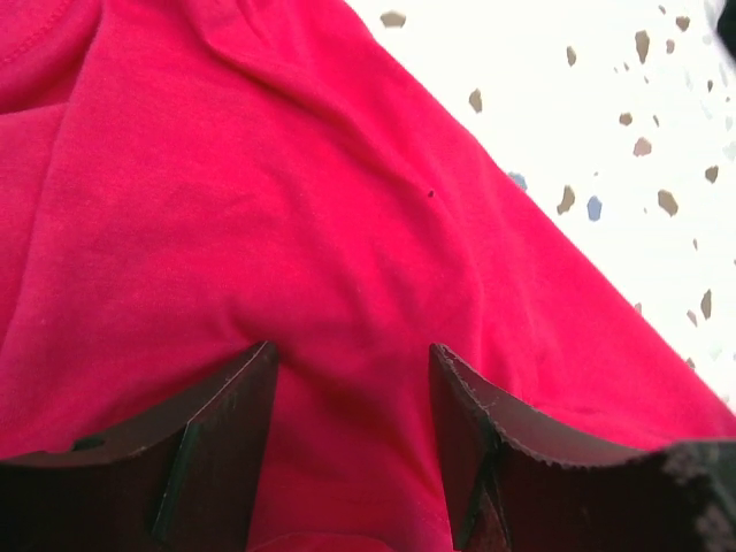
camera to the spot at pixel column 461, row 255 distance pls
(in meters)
0.174 meters.
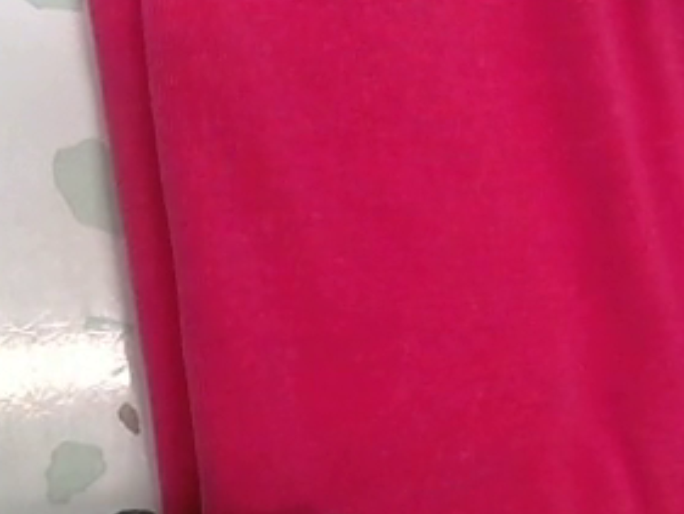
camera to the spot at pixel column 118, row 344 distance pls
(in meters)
0.153 meters.
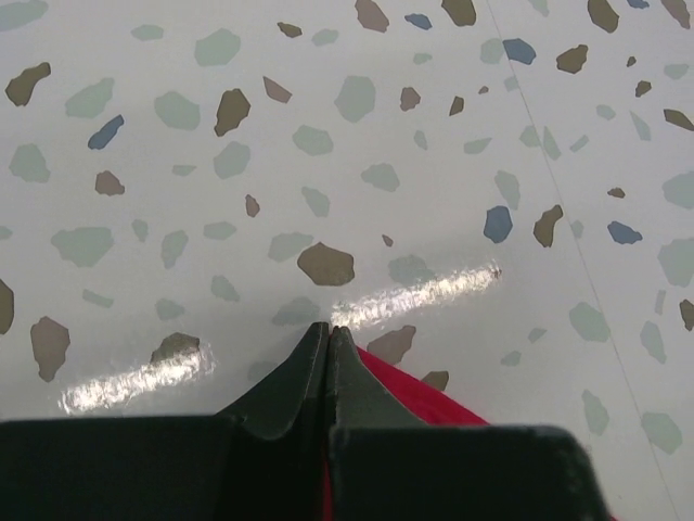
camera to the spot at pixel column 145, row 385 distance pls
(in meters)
0.142 meters.
